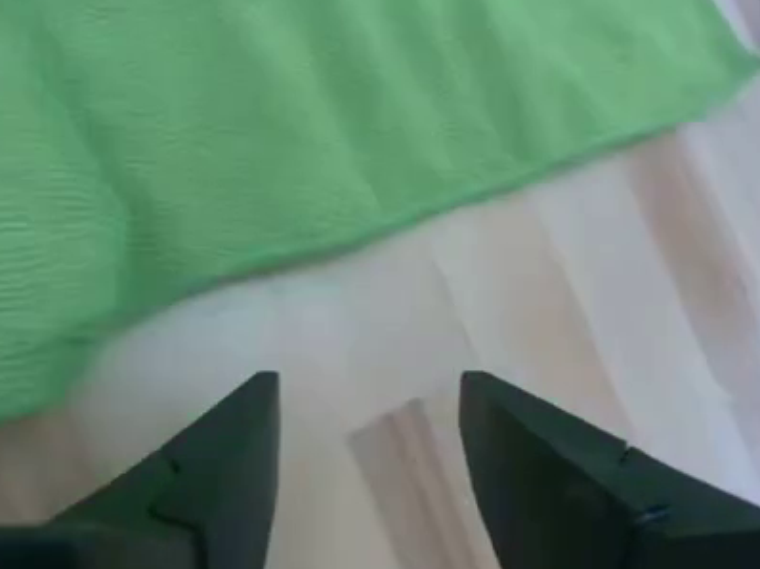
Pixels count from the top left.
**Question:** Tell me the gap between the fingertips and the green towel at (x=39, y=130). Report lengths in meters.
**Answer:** 0.089 m in a straight line.

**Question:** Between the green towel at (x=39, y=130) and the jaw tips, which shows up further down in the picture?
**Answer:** In the picture, the jaw tips appear further down.

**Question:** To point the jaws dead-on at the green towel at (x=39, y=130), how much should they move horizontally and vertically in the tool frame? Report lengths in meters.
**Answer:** Shift 0.069 m left and 0.040 m up.

